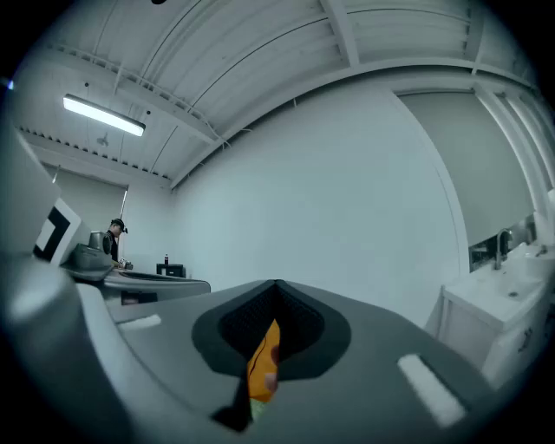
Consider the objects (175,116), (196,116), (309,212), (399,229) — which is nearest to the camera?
(399,229)

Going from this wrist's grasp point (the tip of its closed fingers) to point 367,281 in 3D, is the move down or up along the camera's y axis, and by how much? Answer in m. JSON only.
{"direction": "down", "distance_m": 0.355}

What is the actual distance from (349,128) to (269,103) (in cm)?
94.8

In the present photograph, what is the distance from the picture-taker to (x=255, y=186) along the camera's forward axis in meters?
1.33

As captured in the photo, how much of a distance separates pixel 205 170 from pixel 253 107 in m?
1.29

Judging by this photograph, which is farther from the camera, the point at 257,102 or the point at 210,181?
the point at 210,181

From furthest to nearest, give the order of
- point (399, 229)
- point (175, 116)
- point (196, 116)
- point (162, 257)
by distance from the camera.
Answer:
point (162, 257), point (196, 116), point (175, 116), point (399, 229)

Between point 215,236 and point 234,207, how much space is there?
46.6cm

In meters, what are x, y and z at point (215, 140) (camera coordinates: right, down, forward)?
(-0.888, -1.127, 1.638)

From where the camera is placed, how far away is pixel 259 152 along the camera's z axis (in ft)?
4.57

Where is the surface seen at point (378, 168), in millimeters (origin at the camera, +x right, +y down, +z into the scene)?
(719, -351, 767)

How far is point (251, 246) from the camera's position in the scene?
122.7 cm

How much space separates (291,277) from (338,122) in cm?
138.5

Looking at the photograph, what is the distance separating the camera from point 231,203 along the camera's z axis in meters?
1.49

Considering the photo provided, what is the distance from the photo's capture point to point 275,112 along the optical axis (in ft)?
4.59

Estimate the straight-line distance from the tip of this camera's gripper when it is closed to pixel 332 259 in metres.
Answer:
0.87

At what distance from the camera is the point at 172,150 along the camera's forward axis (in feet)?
6.03

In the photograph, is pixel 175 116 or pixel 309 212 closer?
pixel 309 212

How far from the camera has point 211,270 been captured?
4.944ft

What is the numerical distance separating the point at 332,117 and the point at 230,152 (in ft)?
4.54

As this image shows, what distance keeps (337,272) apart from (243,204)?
1.09m

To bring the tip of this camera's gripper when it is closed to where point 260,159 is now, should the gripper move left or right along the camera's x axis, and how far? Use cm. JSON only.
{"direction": "left", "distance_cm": 17.4}

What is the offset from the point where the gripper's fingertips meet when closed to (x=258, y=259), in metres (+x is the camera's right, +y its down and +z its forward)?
(-0.159, 0.326, 1.053)

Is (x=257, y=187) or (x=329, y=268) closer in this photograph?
(x=329, y=268)

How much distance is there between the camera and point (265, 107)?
1.27 meters

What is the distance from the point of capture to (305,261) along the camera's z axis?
0.94 meters

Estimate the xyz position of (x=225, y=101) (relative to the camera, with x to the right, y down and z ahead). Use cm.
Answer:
(-64.0, -146.5, 126.1)
